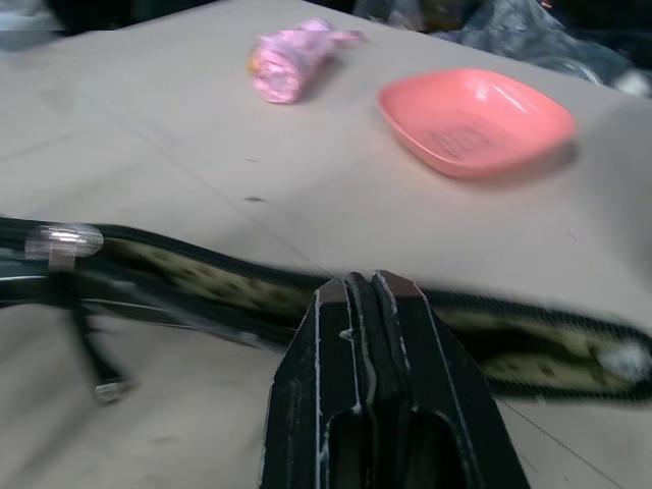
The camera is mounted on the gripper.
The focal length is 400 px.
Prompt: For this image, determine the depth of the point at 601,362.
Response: about 9.6 centimeters

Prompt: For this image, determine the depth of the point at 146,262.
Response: about 13.1 centimeters

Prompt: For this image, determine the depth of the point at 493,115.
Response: about 37.6 centimeters

